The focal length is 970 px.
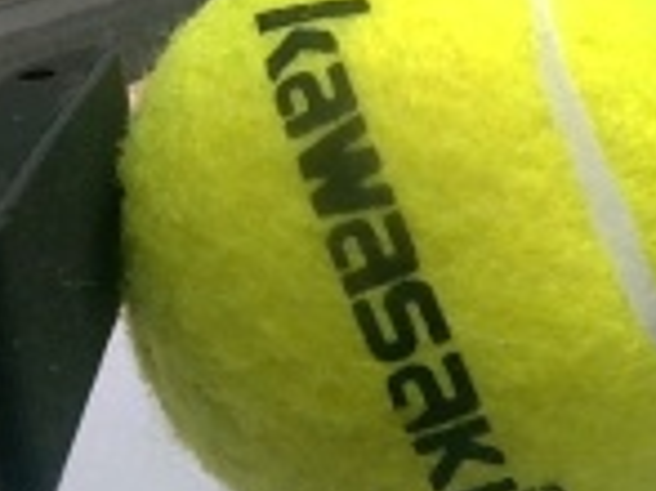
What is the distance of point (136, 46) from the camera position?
1792 mm

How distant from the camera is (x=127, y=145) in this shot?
10.3 centimetres

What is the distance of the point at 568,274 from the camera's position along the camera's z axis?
82 millimetres

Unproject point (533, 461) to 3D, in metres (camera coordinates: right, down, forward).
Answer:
(0.018, 0.019, 0.087)

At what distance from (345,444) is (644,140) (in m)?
0.038

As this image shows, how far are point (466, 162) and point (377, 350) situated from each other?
0.018 metres

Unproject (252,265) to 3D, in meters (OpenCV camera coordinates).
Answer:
(-0.007, 0.002, 0.088)

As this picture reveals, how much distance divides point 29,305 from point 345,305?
0.027m

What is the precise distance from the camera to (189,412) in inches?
3.90

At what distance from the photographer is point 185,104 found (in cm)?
9.3

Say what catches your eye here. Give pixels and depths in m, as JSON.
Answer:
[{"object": "ball", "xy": [457, 238], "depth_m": 0.082}]

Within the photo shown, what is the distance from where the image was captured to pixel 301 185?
8.5 cm

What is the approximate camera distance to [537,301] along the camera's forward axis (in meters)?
0.082

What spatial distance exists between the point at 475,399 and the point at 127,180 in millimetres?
42

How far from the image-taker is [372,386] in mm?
86
